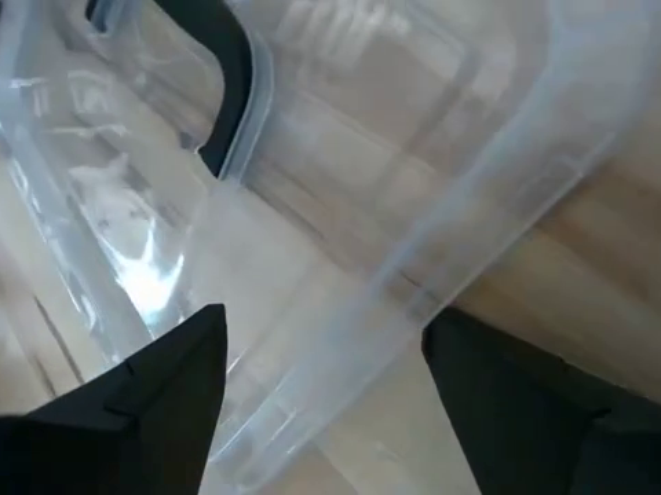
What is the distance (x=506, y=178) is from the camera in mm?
101

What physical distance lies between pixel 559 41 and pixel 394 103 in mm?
37

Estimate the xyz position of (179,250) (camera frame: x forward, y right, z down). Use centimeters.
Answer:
(16.5, -5.8, 0.1)

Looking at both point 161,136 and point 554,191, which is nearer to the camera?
point 554,191

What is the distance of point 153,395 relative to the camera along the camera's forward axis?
0.06 m

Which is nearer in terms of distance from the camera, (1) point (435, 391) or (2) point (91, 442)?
(2) point (91, 442)

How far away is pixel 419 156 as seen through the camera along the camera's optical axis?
11.1 centimetres

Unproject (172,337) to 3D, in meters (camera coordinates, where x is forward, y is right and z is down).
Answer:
(0.078, -0.029, 0.016)

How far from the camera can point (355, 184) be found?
122mm

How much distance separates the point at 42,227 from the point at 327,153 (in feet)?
0.61

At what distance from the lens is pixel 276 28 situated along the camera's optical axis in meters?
0.13

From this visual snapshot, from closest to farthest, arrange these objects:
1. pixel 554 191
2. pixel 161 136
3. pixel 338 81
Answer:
pixel 554 191 → pixel 338 81 → pixel 161 136

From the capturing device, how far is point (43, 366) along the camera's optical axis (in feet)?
0.79

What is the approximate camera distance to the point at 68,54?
19.9 cm

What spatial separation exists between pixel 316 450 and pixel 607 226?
10.0 cm

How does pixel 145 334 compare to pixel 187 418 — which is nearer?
pixel 187 418

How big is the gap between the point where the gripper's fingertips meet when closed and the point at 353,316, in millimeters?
16

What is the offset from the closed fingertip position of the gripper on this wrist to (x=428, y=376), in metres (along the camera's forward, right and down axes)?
(0.004, 0.023, 0.015)

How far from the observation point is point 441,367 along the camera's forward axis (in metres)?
0.10

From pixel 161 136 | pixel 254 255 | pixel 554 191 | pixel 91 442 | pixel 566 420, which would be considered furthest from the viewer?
pixel 161 136

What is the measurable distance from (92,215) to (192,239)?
7.2 cm

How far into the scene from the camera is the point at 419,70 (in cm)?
10.9

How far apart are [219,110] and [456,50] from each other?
0.08 metres

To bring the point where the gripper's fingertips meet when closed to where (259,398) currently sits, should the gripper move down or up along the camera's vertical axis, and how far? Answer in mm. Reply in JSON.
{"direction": "down", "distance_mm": 33}

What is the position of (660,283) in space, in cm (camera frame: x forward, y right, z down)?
(8.6, 6.0, 0.7)

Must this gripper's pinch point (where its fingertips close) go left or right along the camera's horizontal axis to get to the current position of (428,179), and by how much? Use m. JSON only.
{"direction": "right", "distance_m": 0.022}

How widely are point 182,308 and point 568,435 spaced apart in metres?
0.14
